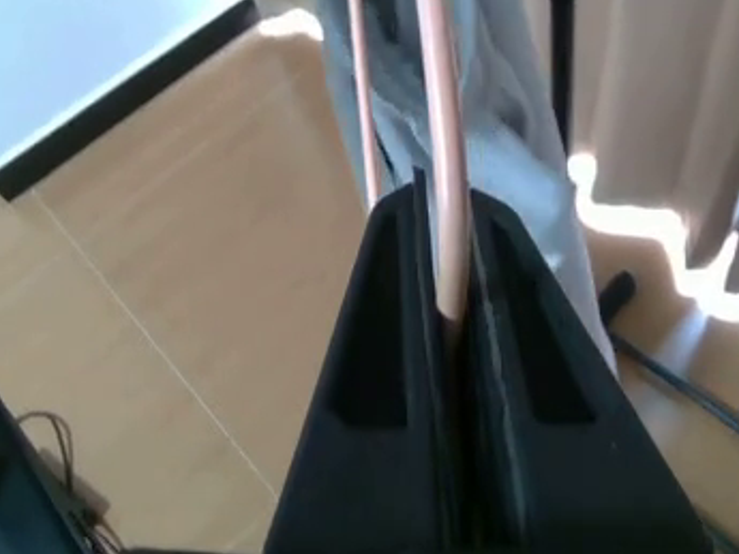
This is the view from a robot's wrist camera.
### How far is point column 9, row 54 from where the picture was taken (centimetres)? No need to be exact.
approx. 158 centimetres

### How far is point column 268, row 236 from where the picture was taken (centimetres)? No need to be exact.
approx. 144 centimetres

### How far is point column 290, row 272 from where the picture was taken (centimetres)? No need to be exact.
approx. 138 centimetres

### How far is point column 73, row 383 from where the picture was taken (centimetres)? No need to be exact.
approx. 140 centimetres

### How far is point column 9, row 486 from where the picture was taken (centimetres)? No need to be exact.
approx. 47 centimetres

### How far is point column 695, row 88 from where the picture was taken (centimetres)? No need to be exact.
approx. 91 centimetres

